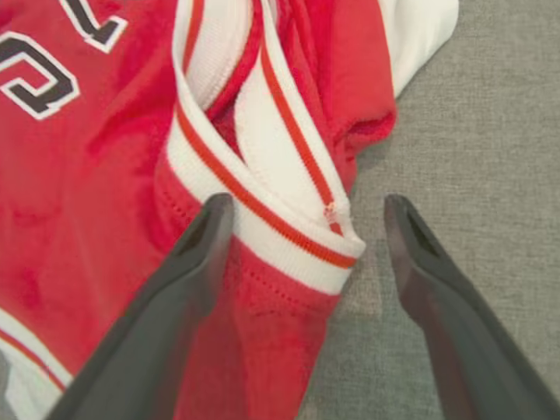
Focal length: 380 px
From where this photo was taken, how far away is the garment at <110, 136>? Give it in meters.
I'd say 0.117 m.
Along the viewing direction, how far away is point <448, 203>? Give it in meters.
The depth is 0.142 m.
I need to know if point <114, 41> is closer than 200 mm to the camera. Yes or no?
Yes
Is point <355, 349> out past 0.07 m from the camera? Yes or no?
Yes
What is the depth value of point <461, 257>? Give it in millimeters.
Somewhere near 136 mm.
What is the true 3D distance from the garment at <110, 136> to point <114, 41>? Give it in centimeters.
The distance is about 3.3 cm.
